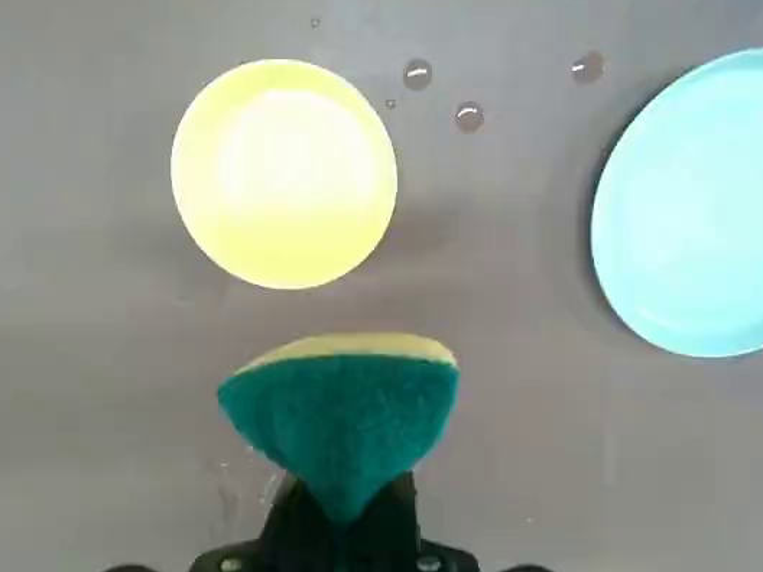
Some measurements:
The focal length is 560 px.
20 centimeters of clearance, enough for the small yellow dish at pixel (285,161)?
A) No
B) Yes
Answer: B)
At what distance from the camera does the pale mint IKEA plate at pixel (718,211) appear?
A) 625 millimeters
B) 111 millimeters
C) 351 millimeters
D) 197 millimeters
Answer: C)
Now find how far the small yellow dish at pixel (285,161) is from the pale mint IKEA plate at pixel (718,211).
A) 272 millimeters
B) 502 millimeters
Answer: A)
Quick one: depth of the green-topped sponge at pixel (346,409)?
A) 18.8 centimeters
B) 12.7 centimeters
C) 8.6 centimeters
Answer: B)
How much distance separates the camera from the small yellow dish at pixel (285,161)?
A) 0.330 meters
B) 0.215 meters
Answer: A)
